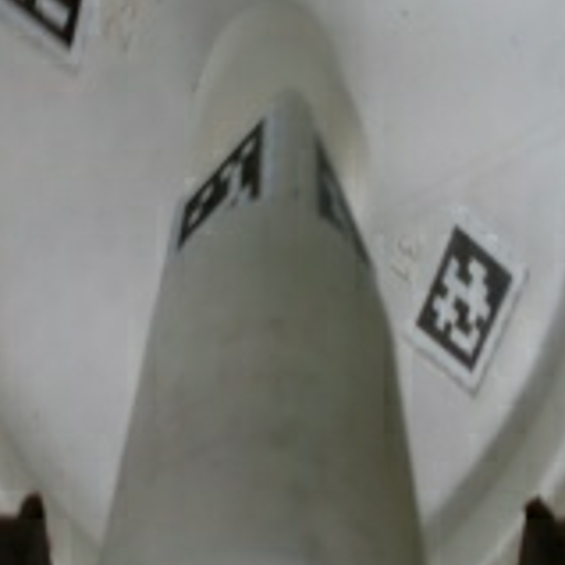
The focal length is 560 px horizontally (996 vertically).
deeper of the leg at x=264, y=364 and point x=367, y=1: point x=367, y=1
